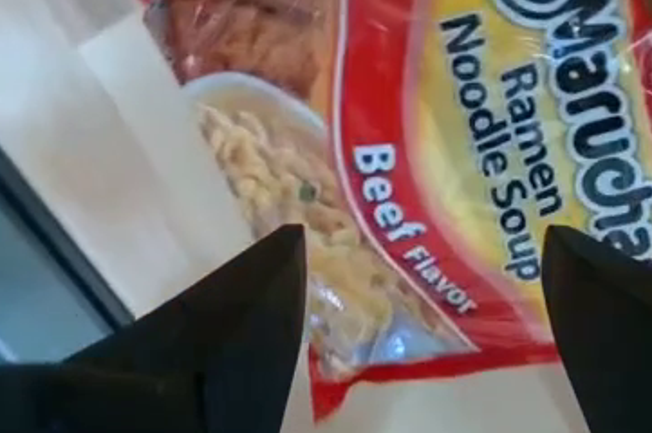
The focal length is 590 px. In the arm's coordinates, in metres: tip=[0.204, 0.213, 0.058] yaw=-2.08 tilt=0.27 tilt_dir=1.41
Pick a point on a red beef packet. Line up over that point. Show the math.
Red beef packet: pixel (457, 110)
Spot straight below the gripper: (445, 191)
Offset right in the picture ~ 0.001 m
Offset up in the picture ~ 0.019 m
Picture right, in the arm's axes = (cos(yaw), sin(yaw)) = (cos(-2.08), sin(-2.08)) = (-0.487, -0.873)
Picture up, in the arm's axes = (-sin(yaw), cos(yaw)) = (0.873, -0.487)
Move = offset right * picture right + offset up * picture up = 0.001 * (-0.487, -0.873) + 0.019 * (0.873, -0.487) = (0.016, -0.010) m
Target = tip + move = (0.204, 0.213) + (0.016, -0.010) = (0.220, 0.203) m
Distance to move = sqrt(0.016**2 + (-0.010)**2) = 0.019 m
Lined up before the move (within 0.02 m)? 0.019 < 0.02, so yes
